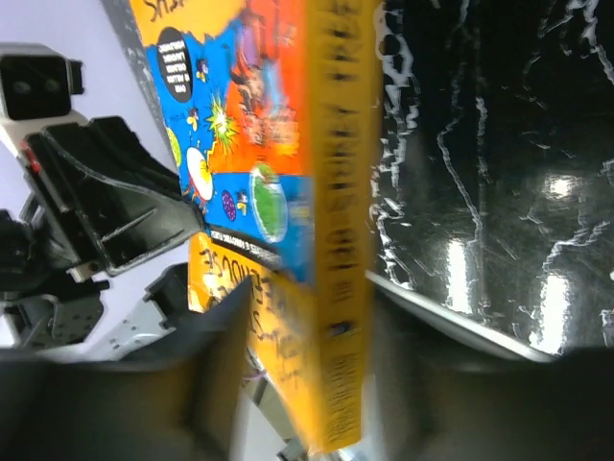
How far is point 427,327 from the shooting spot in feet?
0.30

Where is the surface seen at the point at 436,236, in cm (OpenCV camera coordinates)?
(8.3, 0.1, 25.0)

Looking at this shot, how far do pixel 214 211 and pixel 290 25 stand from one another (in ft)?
0.35

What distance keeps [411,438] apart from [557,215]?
0.15m

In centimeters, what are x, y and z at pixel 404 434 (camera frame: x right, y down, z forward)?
(2.0, 4.3, 8.0)

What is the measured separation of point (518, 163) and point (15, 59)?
29.8cm

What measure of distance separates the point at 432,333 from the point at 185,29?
5.84 inches

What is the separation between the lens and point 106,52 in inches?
25.00

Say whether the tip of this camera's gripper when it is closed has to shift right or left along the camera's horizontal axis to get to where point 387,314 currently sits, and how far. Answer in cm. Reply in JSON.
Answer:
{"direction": "right", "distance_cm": 2.2}

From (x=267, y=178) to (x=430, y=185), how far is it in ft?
0.44

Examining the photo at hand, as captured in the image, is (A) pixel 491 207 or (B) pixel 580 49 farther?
(A) pixel 491 207

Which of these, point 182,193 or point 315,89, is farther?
point 182,193

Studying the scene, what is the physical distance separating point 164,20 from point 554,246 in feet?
0.70

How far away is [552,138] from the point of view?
16.3cm

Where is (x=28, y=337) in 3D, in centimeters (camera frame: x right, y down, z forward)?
(-24.2, 8.8, 31.9)

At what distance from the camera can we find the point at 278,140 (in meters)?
0.12

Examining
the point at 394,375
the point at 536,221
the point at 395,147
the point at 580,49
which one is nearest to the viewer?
the point at 394,375

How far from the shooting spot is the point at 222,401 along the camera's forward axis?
3.71 inches

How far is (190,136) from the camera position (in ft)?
0.60

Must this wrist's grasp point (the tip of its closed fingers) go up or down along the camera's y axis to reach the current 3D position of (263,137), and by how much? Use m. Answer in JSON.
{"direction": "up", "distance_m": 0.052}

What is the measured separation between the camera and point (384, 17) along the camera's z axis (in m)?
0.20

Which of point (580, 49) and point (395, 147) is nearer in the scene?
point (580, 49)

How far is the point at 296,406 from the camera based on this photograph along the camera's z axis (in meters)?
0.15

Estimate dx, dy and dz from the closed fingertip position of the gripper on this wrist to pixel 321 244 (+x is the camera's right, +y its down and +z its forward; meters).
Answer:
(0.005, -0.016, -0.037)

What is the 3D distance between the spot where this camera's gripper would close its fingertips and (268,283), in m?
0.01

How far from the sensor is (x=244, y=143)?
13.9 centimetres

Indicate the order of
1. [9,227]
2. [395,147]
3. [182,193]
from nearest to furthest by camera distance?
[182,193] < [395,147] < [9,227]
